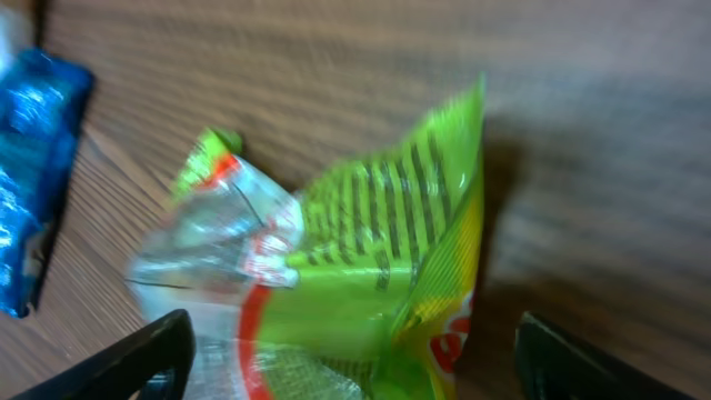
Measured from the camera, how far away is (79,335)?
0.25 meters

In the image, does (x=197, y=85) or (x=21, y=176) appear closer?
(x=197, y=85)

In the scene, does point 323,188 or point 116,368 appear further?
point 323,188

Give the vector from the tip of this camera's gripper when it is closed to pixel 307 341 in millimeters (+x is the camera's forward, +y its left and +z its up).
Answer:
(6, 12, -5)

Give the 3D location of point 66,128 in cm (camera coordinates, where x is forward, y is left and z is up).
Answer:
(22.3, 17.9, 4.4)

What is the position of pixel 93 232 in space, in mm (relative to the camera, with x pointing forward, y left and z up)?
(232, 168, -22)

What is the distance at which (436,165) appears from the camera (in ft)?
0.33

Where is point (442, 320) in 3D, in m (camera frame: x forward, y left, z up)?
(0.102, -0.026, -0.035)

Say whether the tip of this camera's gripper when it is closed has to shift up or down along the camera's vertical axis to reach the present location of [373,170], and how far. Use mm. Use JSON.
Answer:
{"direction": "up", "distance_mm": 43}

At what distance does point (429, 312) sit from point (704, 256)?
7.7 cm

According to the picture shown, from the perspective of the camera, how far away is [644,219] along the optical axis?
10.4cm

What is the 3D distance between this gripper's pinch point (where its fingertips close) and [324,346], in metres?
0.01

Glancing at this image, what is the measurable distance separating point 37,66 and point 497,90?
267mm

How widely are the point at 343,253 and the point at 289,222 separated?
26mm

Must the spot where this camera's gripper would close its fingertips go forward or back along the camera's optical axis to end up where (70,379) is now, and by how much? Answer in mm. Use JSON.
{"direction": "back", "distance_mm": 35}

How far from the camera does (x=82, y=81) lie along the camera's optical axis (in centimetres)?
21.8

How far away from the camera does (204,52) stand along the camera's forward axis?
17.9 cm

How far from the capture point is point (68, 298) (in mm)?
250

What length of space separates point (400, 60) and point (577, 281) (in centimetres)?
9.6

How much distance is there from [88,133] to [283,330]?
0.21 metres

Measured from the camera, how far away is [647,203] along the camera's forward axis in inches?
4.06

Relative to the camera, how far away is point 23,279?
24.9 centimetres

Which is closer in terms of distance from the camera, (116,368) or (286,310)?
(116,368)

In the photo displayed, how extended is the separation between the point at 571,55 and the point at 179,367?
141mm

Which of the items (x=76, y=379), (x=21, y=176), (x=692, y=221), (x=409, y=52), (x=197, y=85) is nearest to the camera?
(x=76, y=379)

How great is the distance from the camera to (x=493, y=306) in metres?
0.12

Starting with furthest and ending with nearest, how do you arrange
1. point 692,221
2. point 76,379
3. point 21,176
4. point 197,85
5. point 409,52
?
point 21,176, point 197,85, point 409,52, point 692,221, point 76,379
